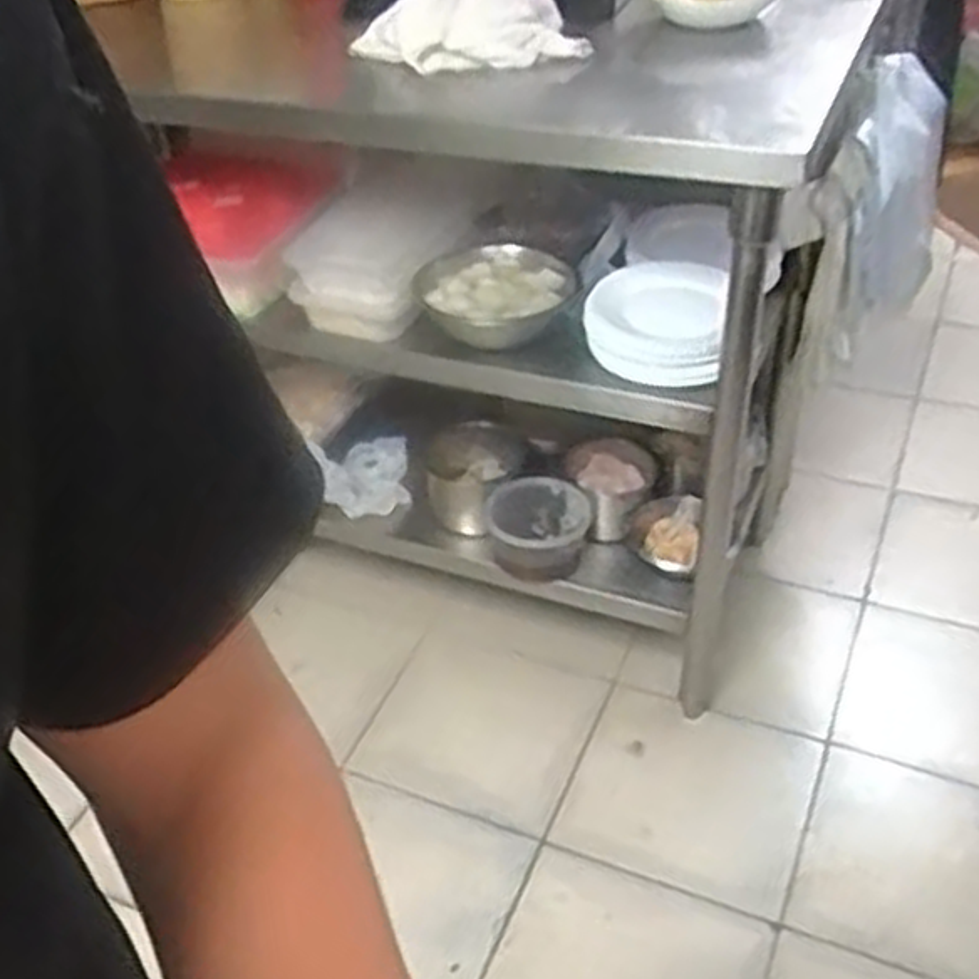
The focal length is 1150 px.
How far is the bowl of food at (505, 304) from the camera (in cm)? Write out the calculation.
Edges: (415, 292), (576, 292)
Actual span ≈ 21.3 cm
Span in pixels = 576 − 415 = 161 px
Depth = focal length × actual span ÷ span in pixels = 1150 × 21.3 ÷ 161 = 152.1 cm
